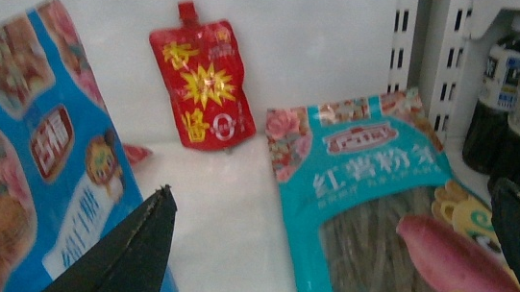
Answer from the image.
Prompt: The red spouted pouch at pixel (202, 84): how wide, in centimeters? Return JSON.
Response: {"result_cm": 9.2}

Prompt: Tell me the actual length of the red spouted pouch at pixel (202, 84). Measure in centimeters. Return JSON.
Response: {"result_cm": 17.4}

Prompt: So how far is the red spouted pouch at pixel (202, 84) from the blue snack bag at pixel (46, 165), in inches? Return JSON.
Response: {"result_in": 10.7}

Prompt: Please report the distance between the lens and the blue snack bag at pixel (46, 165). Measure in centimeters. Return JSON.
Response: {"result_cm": 18.4}

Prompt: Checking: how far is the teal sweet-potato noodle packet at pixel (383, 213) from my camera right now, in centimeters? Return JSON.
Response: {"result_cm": 32.0}

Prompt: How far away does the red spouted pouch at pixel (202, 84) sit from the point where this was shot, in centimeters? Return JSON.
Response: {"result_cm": 44.8}

